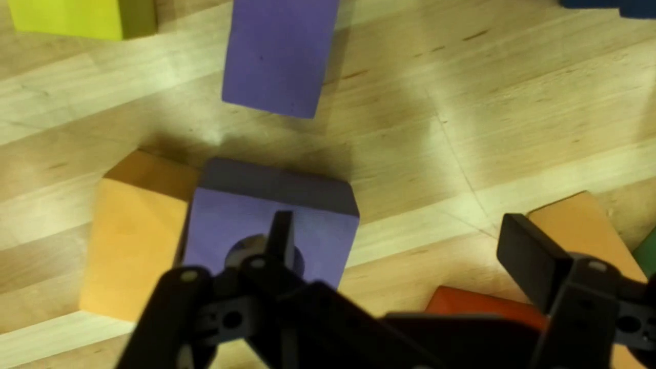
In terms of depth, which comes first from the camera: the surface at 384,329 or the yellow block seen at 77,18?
The surface at 384,329

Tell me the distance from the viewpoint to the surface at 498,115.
7.7 inches

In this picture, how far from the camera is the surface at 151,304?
3.7 inches

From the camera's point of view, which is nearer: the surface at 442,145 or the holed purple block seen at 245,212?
The holed purple block seen at 245,212

